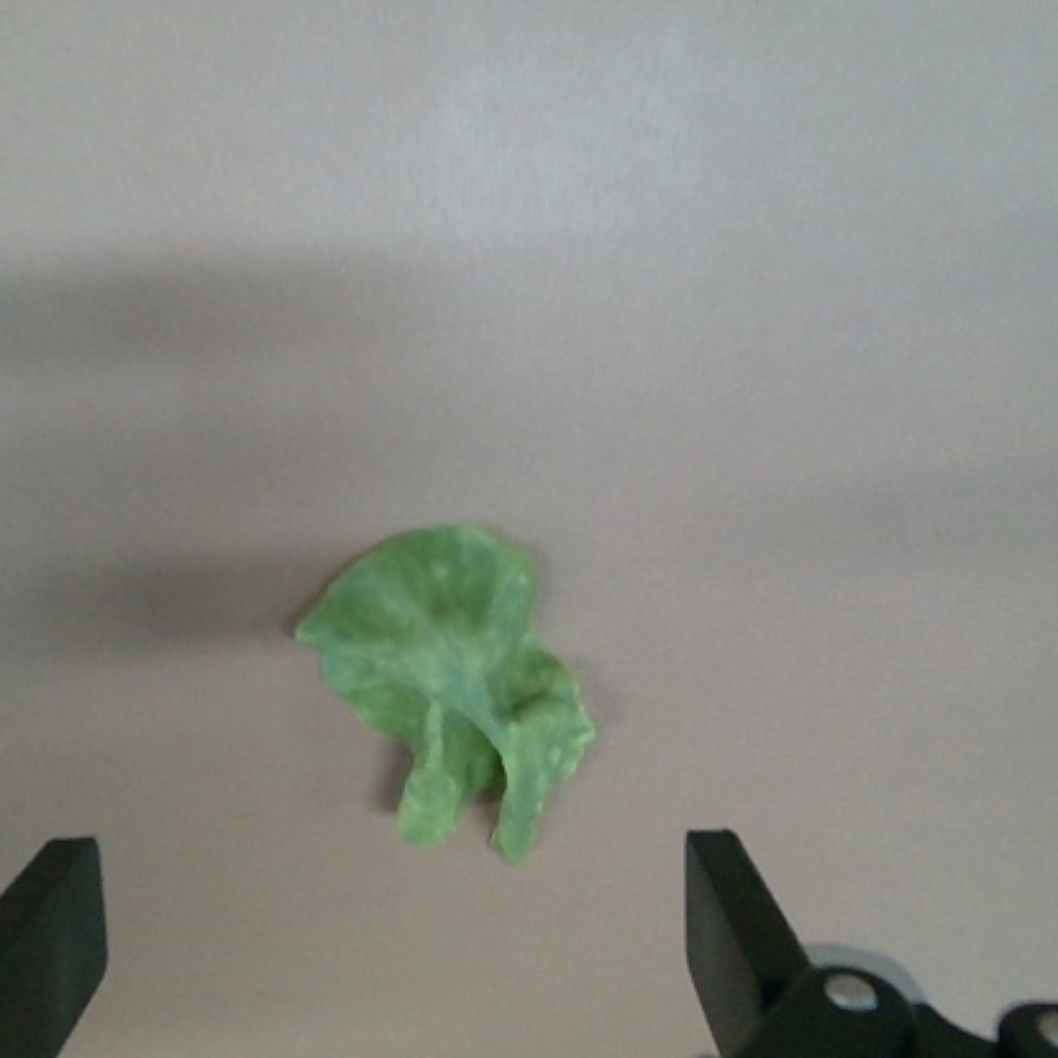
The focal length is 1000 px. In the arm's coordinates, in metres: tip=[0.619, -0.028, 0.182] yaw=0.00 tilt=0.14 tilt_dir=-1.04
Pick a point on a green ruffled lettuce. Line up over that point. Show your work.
Green ruffled lettuce: pixel (457, 687)
Spot straight below the gripper: (386, 530)
Offset right in the picture ≈ 0.022 m
Offset up in the picture ≈ -0.047 m
Picture right, in the arm's axes = (cos(yaw), sin(yaw)) = (cos(0.00), sin(0.00)) = (1.000, 0.000)
Picture up, in the arm's axes = (-sin(yaw), cos(yaw)) = (0.000, 1.000)
Move = offset right * picture right + offset up * picture up = 0.022 * (1.000, 0.000) + (-0.047) * (0.000, 1.000) = (0.022, -0.047) m
Target = tip + move = (0.619, -0.028) + (0.022, -0.047) = (0.641, -0.075) m
Distance to move = sqrt(0.022^2 + (-0.047)^2) = 0.052 m
Lined up before the move (within 0.02 m)? 0.052 >= 0.02, so no
